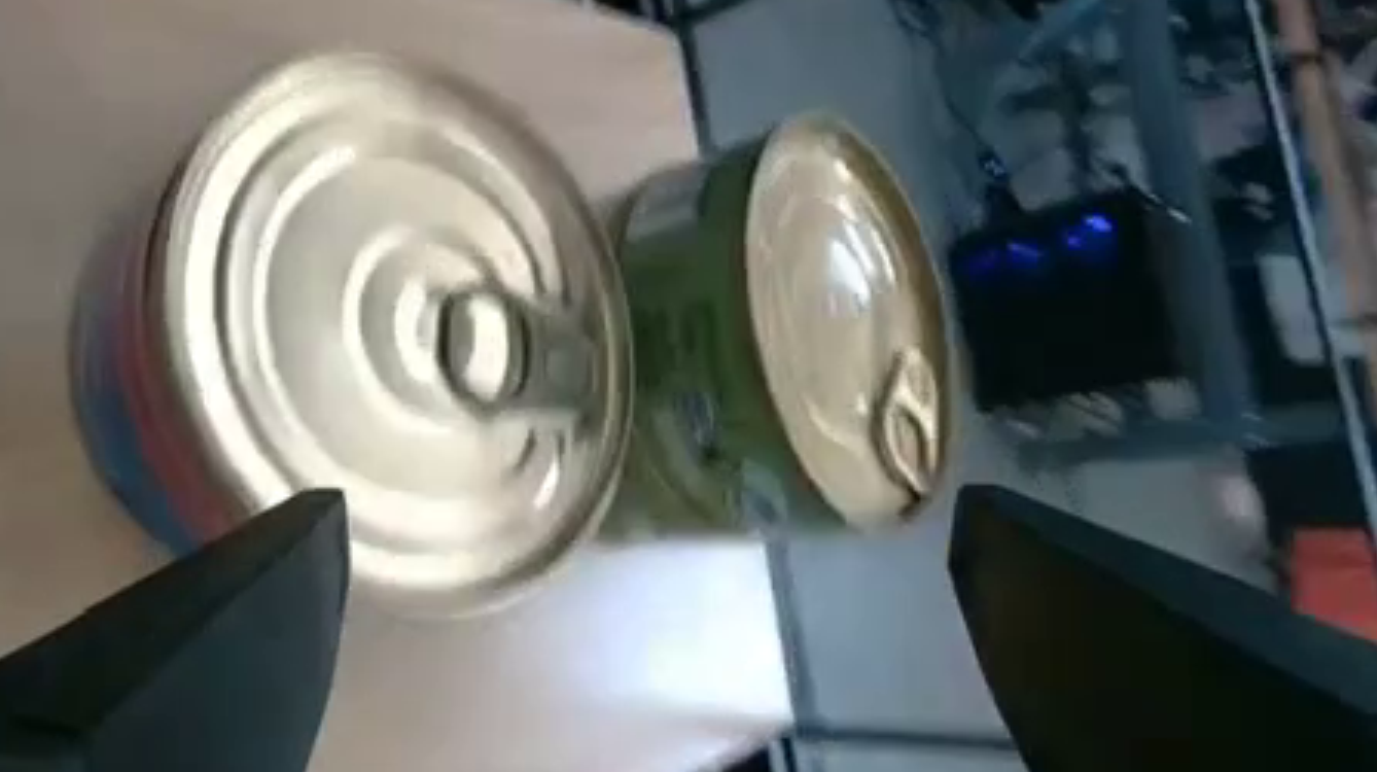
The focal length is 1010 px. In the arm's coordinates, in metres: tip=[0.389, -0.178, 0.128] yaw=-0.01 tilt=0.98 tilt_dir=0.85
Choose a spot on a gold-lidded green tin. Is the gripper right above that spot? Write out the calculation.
Gold-lidded green tin: at (791, 412)
Spot straight below the gripper: (262, 587)
Gap right in the image: about 0.063 m
Gap up in the image: about 0.030 m
Image right, in the arm's axes = (cos(yaw), sin(yaw)) = (cos(-0.01), sin(-0.01)) = (1.000, -0.010)
Image up, in the arm's axes = (-sin(yaw), cos(yaw)) = (0.010, 1.000)
Move = gap right * image right + gap up * image up = 0.063 * (1.000, -0.010) + 0.030 * (0.010, 1.000) = (0.063, 0.029) m
Goal = tip + move = (0.389, -0.178) + (0.063, 0.029) = (0.452, -0.149) m
Distance to move = sqrt(0.063^2 + 0.029^2) = 0.069 m
Lined up (within 0.02 m)? 0.069 >= 0.02, so no
